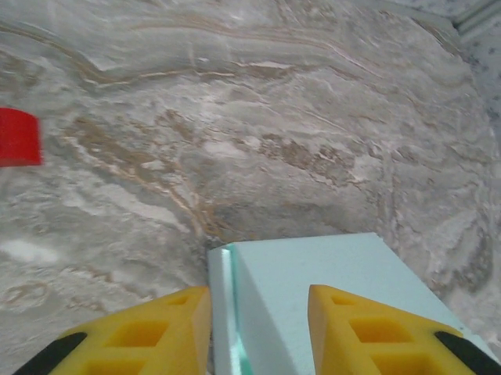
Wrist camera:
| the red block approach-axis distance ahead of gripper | 11.3 cm. |
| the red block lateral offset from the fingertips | Left 14.7 cm. |
